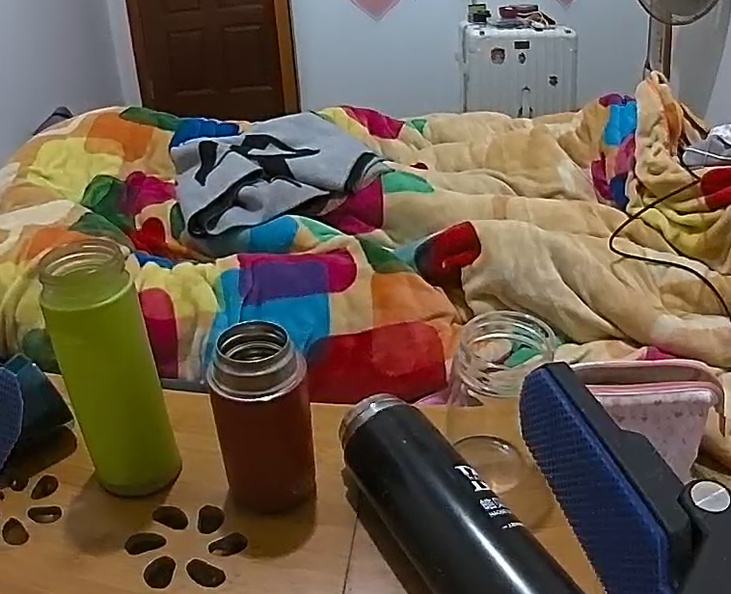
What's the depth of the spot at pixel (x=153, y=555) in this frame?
The camera is 35.3cm from the spot at pixel (x=153, y=555).
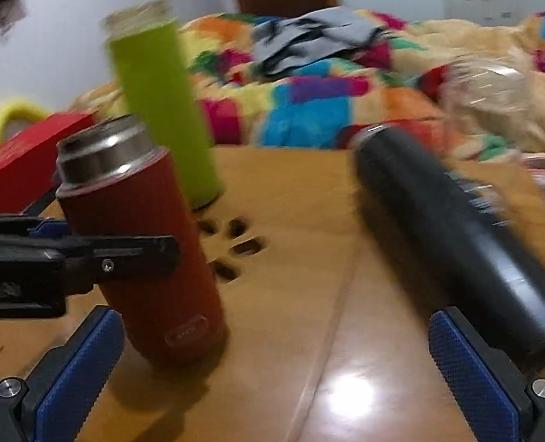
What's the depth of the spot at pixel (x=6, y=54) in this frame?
The camera is 106.8cm from the spot at pixel (x=6, y=54).
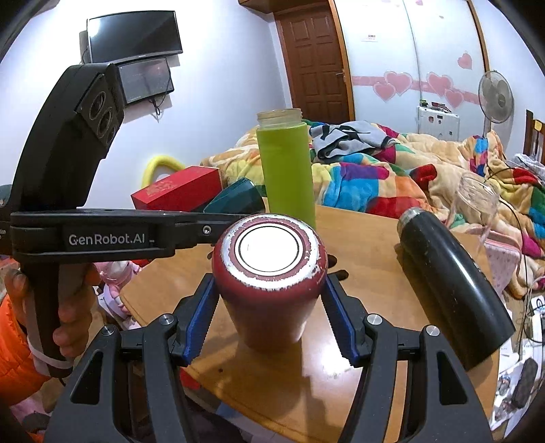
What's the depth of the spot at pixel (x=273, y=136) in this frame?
The camera is 21.6cm from the spot at pixel (x=273, y=136).
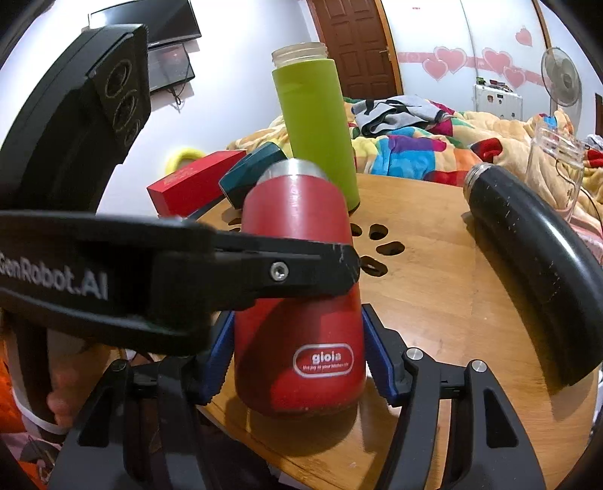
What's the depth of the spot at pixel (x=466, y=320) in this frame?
The camera is 12.2cm from the spot at pixel (x=466, y=320).
